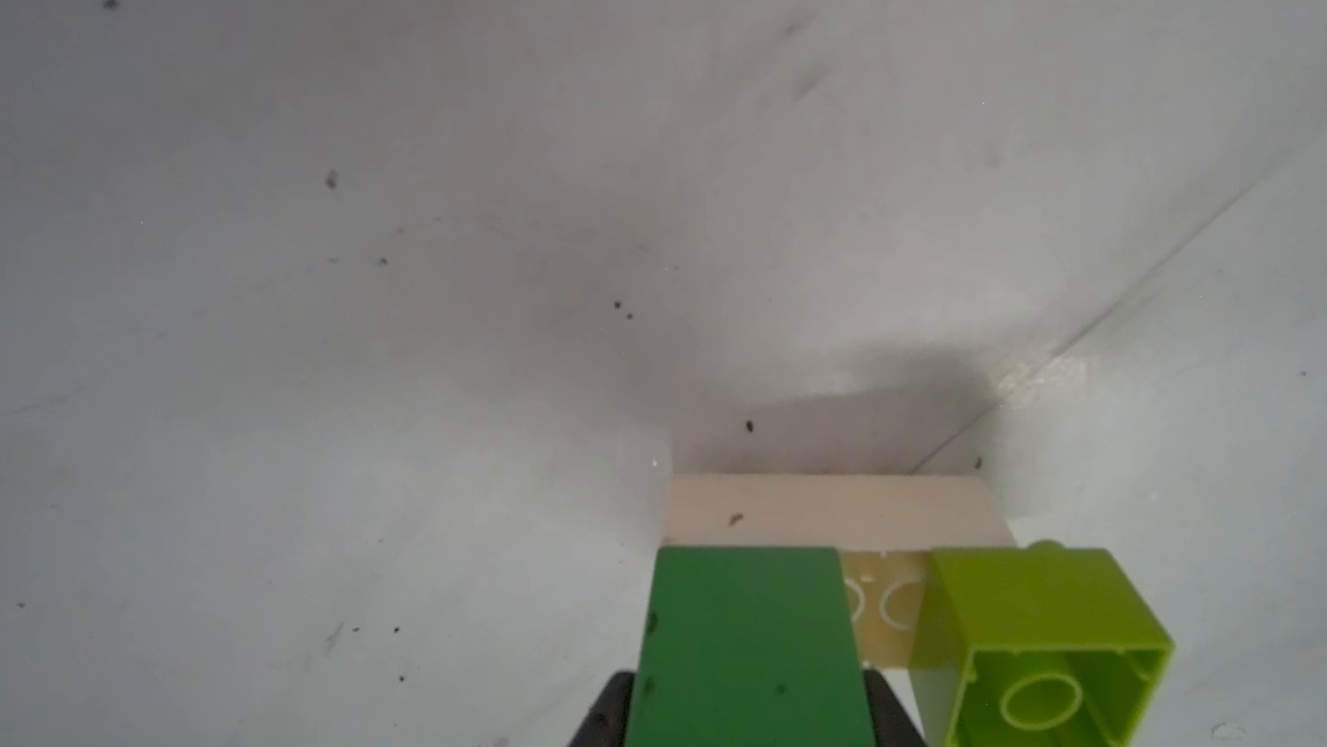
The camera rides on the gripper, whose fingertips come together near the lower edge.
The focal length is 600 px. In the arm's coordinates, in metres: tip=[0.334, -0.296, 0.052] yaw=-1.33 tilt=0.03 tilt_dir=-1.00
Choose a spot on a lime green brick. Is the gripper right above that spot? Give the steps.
Lime green brick: pixel (1047, 660)
Where the gripper would land: (750, 708)
Gap right in the picture: about 0.048 m
Gap up in the picture: about 0.007 m
Picture right, in the arm's axes = (cos(yaw), sin(yaw)) = (cos(-1.33), sin(-1.33)) = (0.238, -0.971)
Picture up, in the arm's axes = (-sin(yaw), cos(yaw)) = (0.971, 0.238)
Move = gap right * picture right + gap up * picture up = 0.048 * (0.238, -0.971) + 0.007 * (0.971, 0.238) = (0.018, -0.045) m
Goal = tip + move = (0.334, -0.296) + (0.018, -0.045) = (0.352, -0.341) m
Length of the move = sqrt(0.018^2 + (-0.045)^2) = 0.048 m
Lined up (within 0.02 m)? 0.048 >= 0.02, so no
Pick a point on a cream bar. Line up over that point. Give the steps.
Cream bar: pixel (826, 509)
Where the gripper would land: (750, 708)
Gap right in the picture: about 0.016 m
Gap up in the picture: about 0.015 m
Picture right, in the arm's axes = (cos(yaw), sin(yaw)) = (cos(-1.33), sin(-1.33)) = (0.238, -0.971)
Picture up, in the arm's axes = (-sin(yaw), cos(yaw)) = (0.971, 0.238)
Move = gap right * picture right + gap up * picture up = 0.016 * (0.238, -0.971) + 0.015 * (0.971, 0.238) = (0.018, -0.012) m
Goal = tip + move = (0.334, -0.296) + (0.018, -0.012) = (0.352, -0.308) m
Length of the move = sqrt(0.018^2 + (-0.012)^2) = 0.022 m
Lined up already (within 0.02 m)? 0.022 >= 0.02, so no
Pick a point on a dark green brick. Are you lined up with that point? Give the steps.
Dark green brick: pixel (750, 682)
Where the gripper would land: (750, 708)
Gap right in the picture: about 0.000 m
Gap up in the picture: about 0.013 m
Picture right, in the arm's axes = (cos(yaw), sin(yaw)) = (cos(-1.33), sin(-1.33)) = (0.238, -0.971)
Picture up, in the arm's axes = (-sin(yaw), cos(yaw)) = (0.971, 0.238)
Move = gap right * picture right + gap up * picture up = 0.000 * (0.238, -0.971) + 0.013 * (0.971, 0.238) = (0.013, 0.003) m
Goal = tip + move = (0.334, -0.296) + (0.013, 0.003) = (0.347, -0.293) m
Length of the move = sqrt(0.013^2 + 0.003^2) = 0.013 m
Lined up (within 0.02 m)? 0.013 < 0.02, so yes
